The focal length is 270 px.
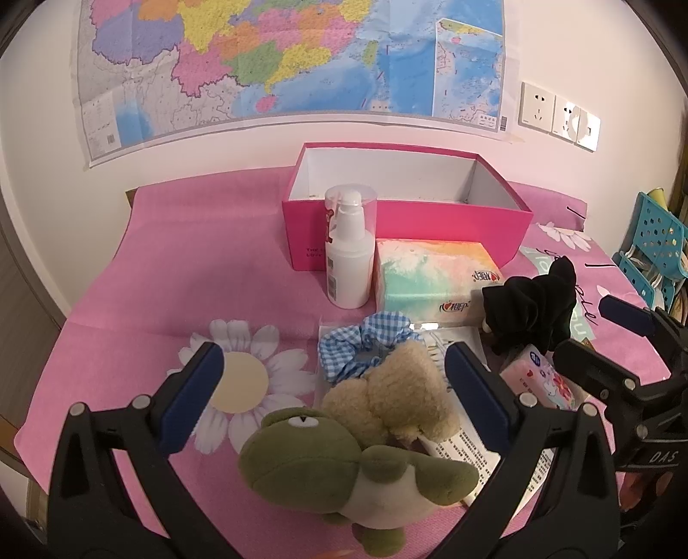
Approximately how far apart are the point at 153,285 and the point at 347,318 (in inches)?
9.87

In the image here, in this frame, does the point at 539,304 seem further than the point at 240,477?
Yes

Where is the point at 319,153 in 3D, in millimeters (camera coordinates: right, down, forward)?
(-21, -176, 373)

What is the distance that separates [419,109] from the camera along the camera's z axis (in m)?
0.356

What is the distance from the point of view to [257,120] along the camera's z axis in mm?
380

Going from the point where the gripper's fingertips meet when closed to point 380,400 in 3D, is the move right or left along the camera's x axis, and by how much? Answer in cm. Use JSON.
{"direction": "right", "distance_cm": 2.7}

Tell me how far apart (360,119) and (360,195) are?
24.9 cm

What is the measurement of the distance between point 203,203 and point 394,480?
0.483 meters

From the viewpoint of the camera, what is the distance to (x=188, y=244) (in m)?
0.358

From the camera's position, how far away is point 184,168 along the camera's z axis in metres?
0.433

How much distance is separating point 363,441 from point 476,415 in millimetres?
84

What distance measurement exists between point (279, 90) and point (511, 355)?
46.7cm

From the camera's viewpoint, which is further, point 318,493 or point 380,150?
point 380,150

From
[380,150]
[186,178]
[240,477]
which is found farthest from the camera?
[186,178]

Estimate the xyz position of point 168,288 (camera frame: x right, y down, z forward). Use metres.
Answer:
(-0.204, 0.023, 0.281)

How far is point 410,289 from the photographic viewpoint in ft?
0.680

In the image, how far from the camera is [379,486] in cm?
9.4

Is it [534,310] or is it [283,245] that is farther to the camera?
[283,245]

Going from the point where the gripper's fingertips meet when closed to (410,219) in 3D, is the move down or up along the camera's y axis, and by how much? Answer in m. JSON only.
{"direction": "up", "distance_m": 0.085}

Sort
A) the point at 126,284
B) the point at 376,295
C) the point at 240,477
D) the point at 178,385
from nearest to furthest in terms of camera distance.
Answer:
the point at 178,385 → the point at 240,477 → the point at 376,295 → the point at 126,284

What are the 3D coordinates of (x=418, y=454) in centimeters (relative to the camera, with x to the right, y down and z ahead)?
(4.6, 9.9, 11.2)

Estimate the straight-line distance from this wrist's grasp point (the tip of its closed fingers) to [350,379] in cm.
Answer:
5.0

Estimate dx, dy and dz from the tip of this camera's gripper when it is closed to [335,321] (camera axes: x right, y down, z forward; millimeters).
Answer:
(2, 14, 118)

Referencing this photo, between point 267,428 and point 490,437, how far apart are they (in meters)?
0.108

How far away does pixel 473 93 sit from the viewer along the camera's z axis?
32.3 centimetres

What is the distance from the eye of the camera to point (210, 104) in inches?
13.97

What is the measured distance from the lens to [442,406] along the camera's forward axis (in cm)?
12.3
